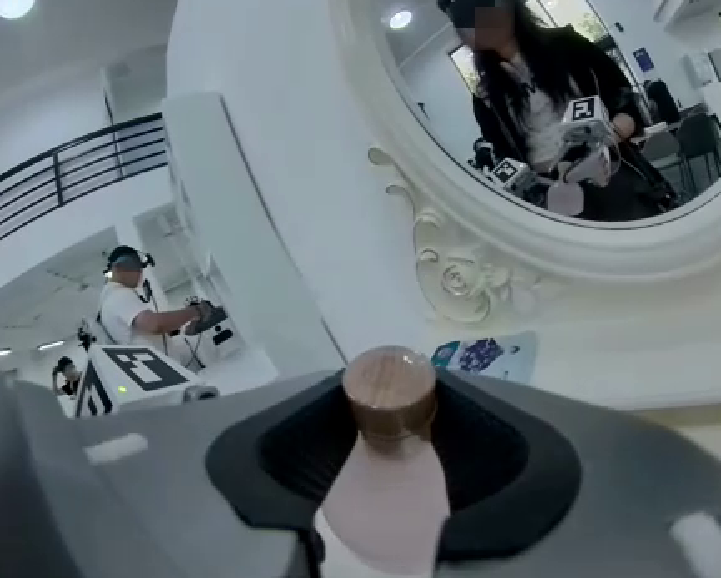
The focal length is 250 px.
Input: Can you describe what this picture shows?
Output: A gripper holds a pale pink object with a round wooden top in front of an ornate white mirror, which reflects a person with long dark hair, while another person in a white shirt works in the background.
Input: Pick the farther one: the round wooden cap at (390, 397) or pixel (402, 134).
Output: Pixel (402, 134)
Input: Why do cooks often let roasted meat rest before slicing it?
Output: Resting helps the meat keep more of its juices when it is cut.
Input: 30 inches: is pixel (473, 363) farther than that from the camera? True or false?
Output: False
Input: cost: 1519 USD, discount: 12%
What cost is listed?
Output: 1519 USD
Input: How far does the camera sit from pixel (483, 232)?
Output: About 10.6 inches
